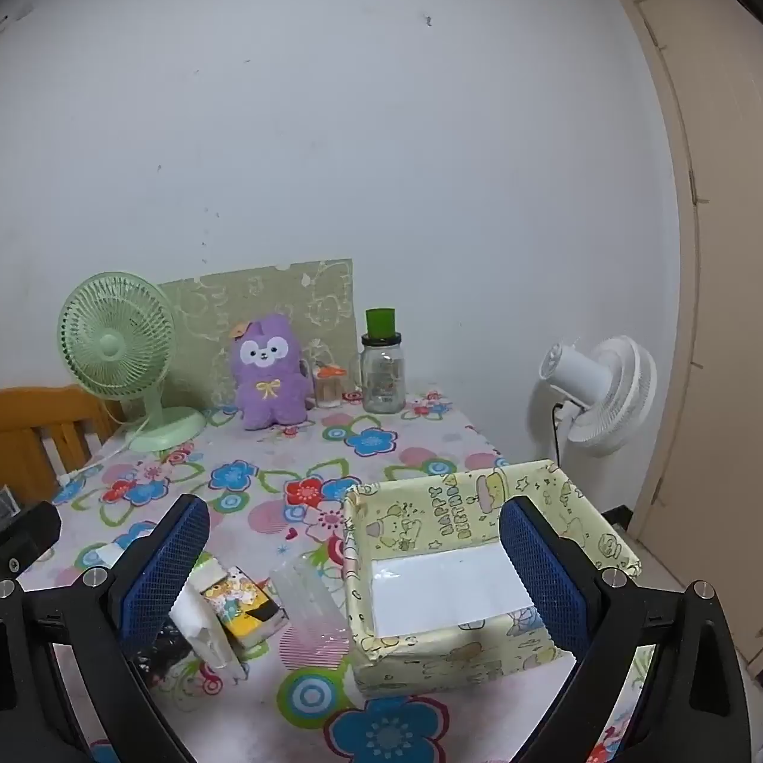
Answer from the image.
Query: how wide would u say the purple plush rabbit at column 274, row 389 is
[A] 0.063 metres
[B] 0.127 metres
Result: [B] 0.127 metres
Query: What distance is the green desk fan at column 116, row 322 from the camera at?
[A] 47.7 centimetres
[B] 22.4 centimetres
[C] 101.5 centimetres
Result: [A] 47.7 centimetres
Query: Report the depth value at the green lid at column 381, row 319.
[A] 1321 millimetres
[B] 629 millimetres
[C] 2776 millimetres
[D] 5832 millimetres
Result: [B] 629 millimetres
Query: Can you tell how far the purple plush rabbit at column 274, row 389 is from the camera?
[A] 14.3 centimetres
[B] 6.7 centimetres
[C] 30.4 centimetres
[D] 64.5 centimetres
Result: [D] 64.5 centimetres
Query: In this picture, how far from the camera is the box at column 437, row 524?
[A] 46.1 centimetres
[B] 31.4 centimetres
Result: [B] 31.4 centimetres
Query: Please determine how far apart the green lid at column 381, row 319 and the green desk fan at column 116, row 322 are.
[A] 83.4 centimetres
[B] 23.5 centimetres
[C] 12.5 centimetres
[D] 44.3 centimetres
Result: [D] 44.3 centimetres
